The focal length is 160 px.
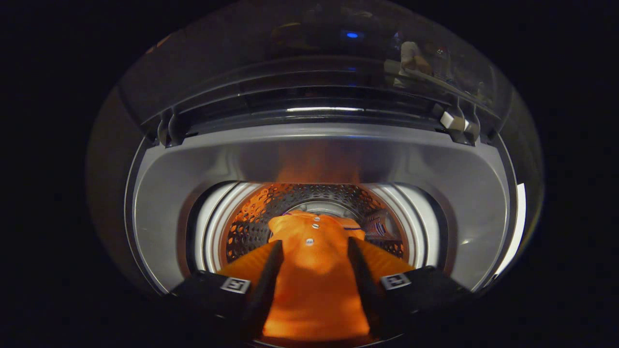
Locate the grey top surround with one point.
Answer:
(159, 202)

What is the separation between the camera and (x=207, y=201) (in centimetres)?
16.7

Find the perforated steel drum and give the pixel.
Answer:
(251,227)

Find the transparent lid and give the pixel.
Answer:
[314,58]

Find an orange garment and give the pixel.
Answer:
(314, 271)

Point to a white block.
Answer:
(455, 120)

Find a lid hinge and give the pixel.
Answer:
(169, 130)
